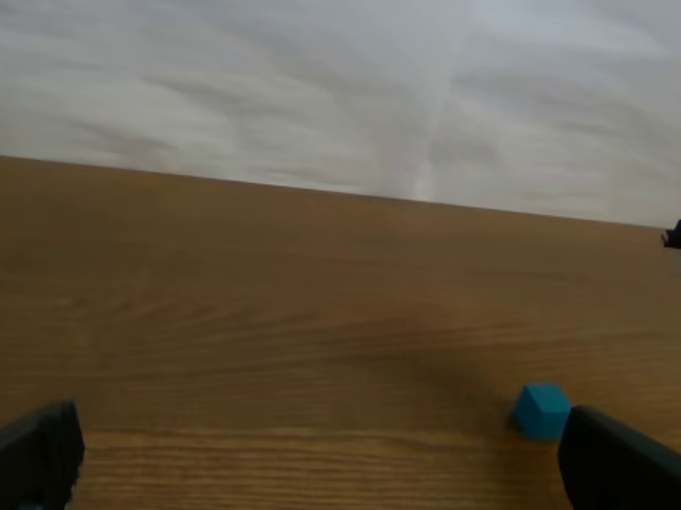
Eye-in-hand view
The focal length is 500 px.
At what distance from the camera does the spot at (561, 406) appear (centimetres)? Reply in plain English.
The spot at (561, 406) appears at a camera distance of 34.5 cm.
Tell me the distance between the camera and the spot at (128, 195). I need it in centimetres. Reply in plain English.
The spot at (128, 195) sits 53.0 cm from the camera.
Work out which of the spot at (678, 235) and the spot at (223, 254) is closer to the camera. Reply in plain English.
Of the spot at (678, 235) and the spot at (223, 254), the camera is closer to the spot at (678, 235).
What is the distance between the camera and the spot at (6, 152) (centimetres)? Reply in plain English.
The range from the camera to the spot at (6, 152) is 55.4 cm.
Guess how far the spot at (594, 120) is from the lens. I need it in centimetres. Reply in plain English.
The estimated depth of the spot at (594, 120) from the camera is 66.2 cm.
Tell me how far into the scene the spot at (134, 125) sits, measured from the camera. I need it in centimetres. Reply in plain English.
In this image, the depth of the spot at (134, 125) is roughly 56.4 cm.
